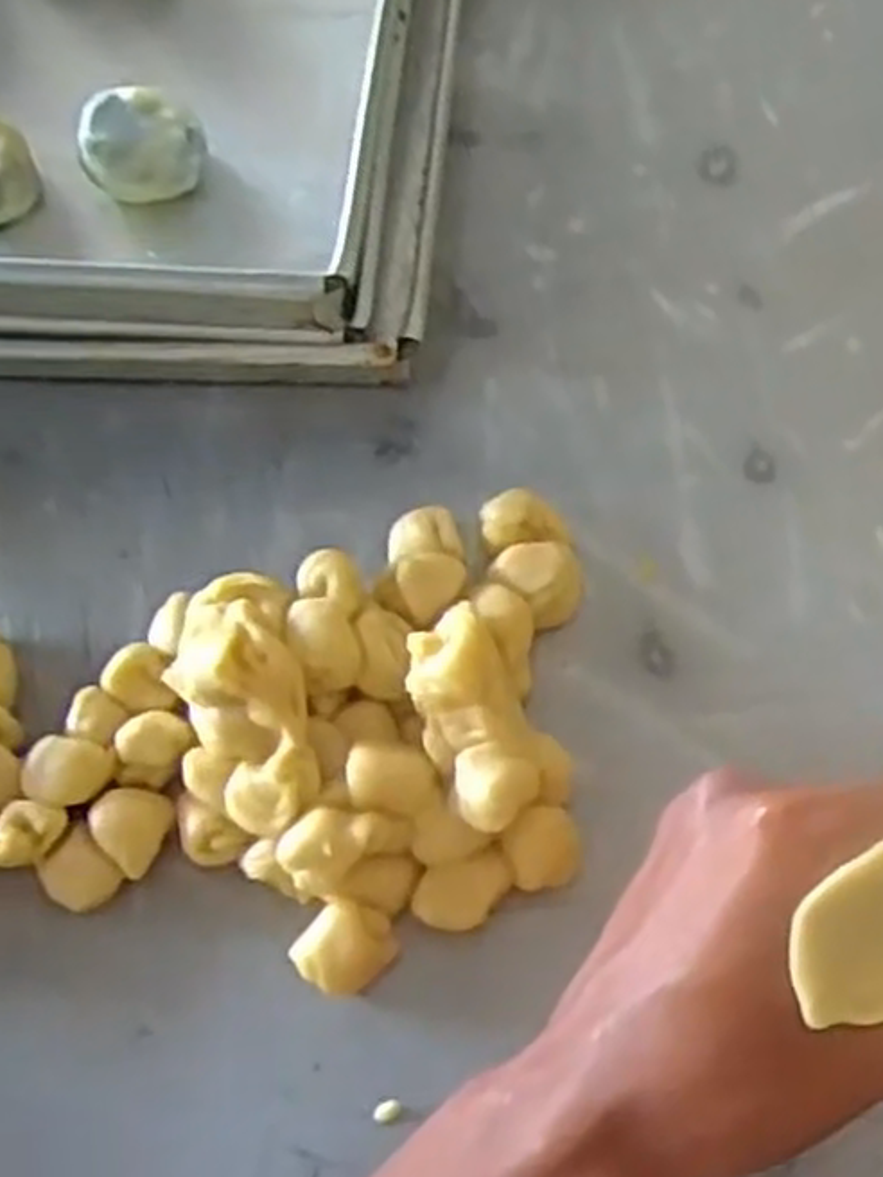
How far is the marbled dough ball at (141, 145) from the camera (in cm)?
40.4
